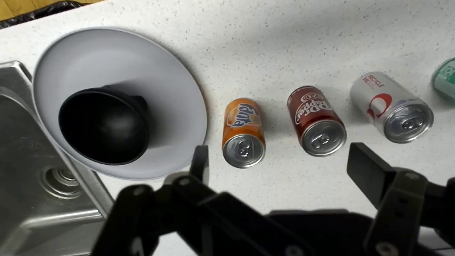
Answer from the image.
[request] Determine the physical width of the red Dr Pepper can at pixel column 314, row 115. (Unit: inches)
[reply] I'd say 2.2 in.
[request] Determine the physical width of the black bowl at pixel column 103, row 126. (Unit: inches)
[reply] I'd say 4.8 in.
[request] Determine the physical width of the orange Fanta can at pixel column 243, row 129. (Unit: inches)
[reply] I'd say 2.0 in.
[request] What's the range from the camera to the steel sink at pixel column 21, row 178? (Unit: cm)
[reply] Looks like 67.5 cm.
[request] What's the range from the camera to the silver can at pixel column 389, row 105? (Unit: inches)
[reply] Around 11.8 in.
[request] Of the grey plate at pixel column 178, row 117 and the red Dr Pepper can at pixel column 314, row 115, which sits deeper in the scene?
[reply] The grey plate is deeper.
